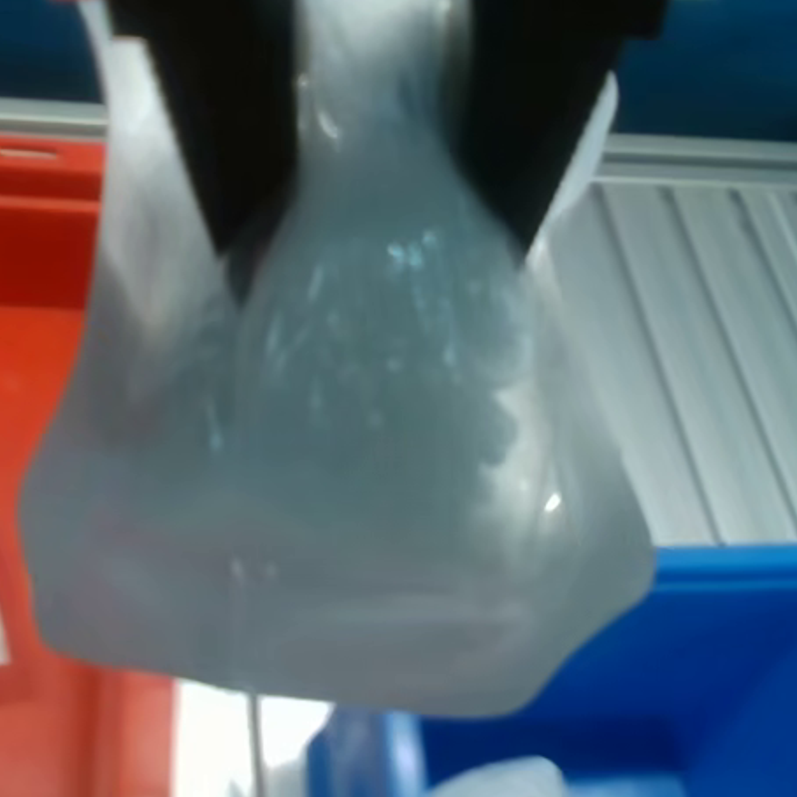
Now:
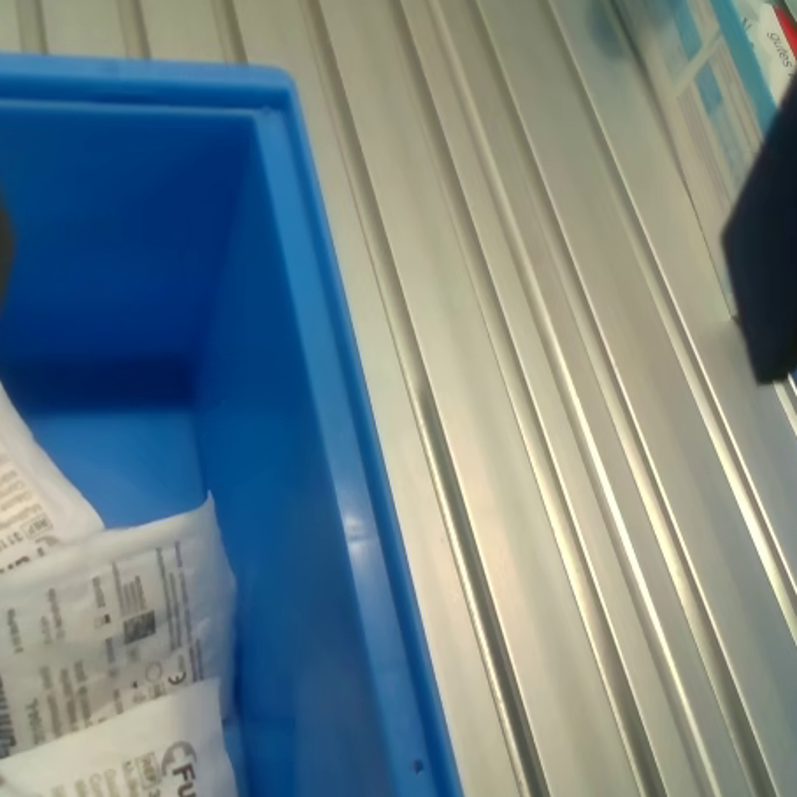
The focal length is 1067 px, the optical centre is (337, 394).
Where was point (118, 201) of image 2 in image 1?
[699, 640]
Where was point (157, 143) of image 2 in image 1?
[756, 607]
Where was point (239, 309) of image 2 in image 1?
out of view
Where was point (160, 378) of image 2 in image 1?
[655, 744]
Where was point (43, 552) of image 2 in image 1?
out of view
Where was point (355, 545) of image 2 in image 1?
out of view
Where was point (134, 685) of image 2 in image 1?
out of view
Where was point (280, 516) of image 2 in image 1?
out of view
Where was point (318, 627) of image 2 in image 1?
out of view
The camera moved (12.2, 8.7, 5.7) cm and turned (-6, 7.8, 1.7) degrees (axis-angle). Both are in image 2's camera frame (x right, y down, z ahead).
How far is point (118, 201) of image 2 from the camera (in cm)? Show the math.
In image 1: (699, 640)
Lens distortion: small
With the camera's turn undone = (699, 640) rotated by (6, -7.8, -1.7) degrees = (543, 510)
Parallax in x = 543 − 118 = 425 px
Pixels from centre = 543 − 337 = 206 px
Depth = (focal length × move right − pixels from centre × move ahead) / parallax = (1067 × 12.2 − 206 × 5.7) / 425 = (13017.4 − 1174.2) / 425 = 11843.2 / 425 = 27.9 cm
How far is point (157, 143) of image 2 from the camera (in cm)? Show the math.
In image 1: (756, 607)
Lens distortion: small
With the camera's turn undone = (756, 607) rotated by (6, -7.8, -1.7) degrees = (595, 476)
Parallax in x = 595 − 157 = 438 px
Pixels from centre = 595 − 337 = 258 px
Depth = (focal length × move right − pixels from centre × move ahead) / parallax = (1067 × 12.2 − 258 × 5.7) / 438 = (13017.4 − 1470.6) / 438 = 11546.8 / 438 = 26.4 cm
